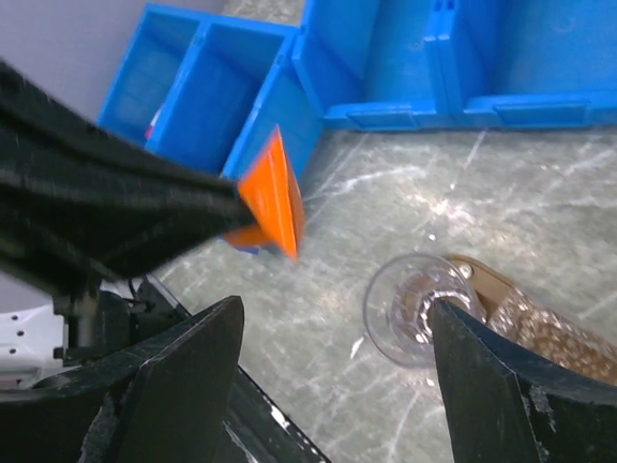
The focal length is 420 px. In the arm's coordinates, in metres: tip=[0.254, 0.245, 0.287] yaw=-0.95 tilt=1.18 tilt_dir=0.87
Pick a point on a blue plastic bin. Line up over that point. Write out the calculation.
Blue plastic bin: pixel (384, 64)
Going straight down, the gripper lands at: (503, 337)
Error right in the image ≈ -0.107 m
Error up in the image ≈ 0.314 m
Image right, in the arm's axes = (cos(yaw), sin(yaw)) = (cos(-0.95), sin(-0.95)) = (0.582, -0.813)
Image up, in the arm's axes = (-sin(yaw), cos(yaw)) = (0.813, 0.582)
Move = error right × image right + error up × image up = -0.107 × (0.582, -0.813) + 0.314 × (0.813, 0.582) = (0.193, 0.270) m
Target = tip + move = (0.254, 0.245) + (0.193, 0.270) = (0.447, 0.515) m
Length of the move = √(0.193² + 0.270²) = 0.332 m
Already lined up (within 0.02 m)? 0.332 ≥ 0.02, so no
